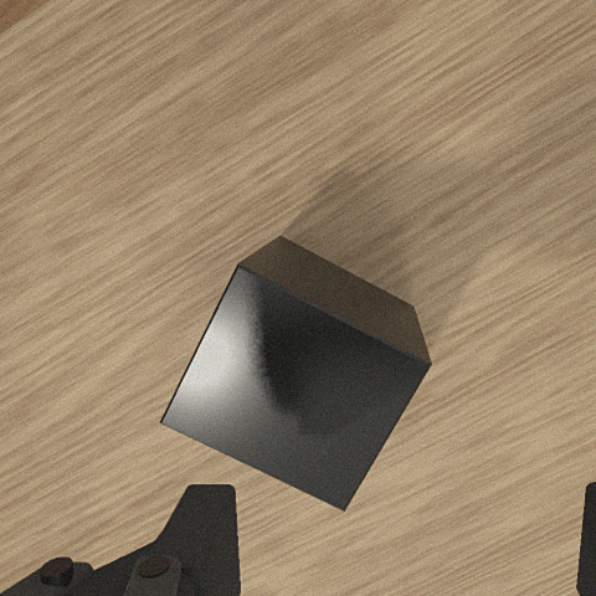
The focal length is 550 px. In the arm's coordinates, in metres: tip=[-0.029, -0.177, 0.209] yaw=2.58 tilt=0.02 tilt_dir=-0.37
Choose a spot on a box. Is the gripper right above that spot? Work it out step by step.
Box: at (302, 371)
Going straight down, the gripper lands at: (391, 358)
Gap right in the image ≈ -0.028 m
Gap up in the image ≈ 0.020 m (measured in the arm's xy plane; from this camera angle, the point appears below the landing spot)
Image right, in the arm's axes = (cos(yaw), sin(yaw)) = (cos(2.58), sin(2.58)) = (-0.846, 0.533)
Image up, in the arm's axes = (-sin(yaw), cos(yaw)) = (-0.533, -0.846)
Move = gap right · image right + gap up · image up = -0.028 · (-0.846, 0.533) + 0.020 · (-0.533, -0.846) = (0.013, -0.032) m
Goal = tip + move = (-0.029, -0.177) + (0.013, -0.032) = (-0.016, -0.209) m
Length of the move = √(0.013² + (-0.032)²) = 0.035 m
Lined up (within 0.02 m)? 0.035 ≥ 0.02, so no
